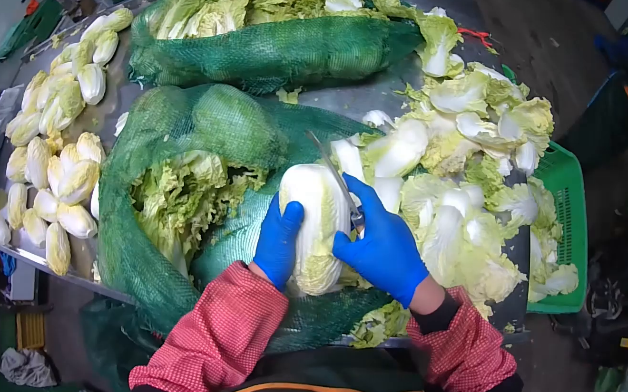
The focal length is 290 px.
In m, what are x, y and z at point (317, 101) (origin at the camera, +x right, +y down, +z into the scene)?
(0.010, -0.213, 0.630)

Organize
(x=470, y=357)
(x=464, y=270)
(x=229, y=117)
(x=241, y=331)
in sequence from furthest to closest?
(x=229, y=117) → (x=464, y=270) → (x=241, y=331) → (x=470, y=357)

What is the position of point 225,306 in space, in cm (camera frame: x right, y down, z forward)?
(-10.5, 13.2, 31.9)

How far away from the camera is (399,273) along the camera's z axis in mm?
289

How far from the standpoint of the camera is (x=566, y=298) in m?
0.616

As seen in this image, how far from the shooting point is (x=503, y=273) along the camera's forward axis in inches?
18.19

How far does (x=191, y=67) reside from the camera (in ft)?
1.796

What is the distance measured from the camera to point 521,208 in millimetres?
502

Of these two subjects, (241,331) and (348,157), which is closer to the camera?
(241,331)

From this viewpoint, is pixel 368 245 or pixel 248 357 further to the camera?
pixel 248 357

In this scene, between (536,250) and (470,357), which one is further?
(536,250)

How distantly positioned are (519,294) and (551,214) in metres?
0.488

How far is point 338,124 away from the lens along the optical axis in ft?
1.938

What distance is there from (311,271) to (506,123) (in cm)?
54.5

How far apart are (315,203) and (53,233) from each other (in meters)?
0.765

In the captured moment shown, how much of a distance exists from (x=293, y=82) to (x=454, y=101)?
0.370 meters

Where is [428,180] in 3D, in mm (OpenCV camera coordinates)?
(217, -32, 520)

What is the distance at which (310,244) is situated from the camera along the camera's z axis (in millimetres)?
325

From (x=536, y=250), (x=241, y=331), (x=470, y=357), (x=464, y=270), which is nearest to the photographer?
(x=470, y=357)

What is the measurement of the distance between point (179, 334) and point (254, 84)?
48.8cm

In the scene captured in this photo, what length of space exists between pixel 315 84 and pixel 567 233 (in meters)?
0.970

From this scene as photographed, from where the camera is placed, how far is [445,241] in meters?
0.431

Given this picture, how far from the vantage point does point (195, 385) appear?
0.268 m
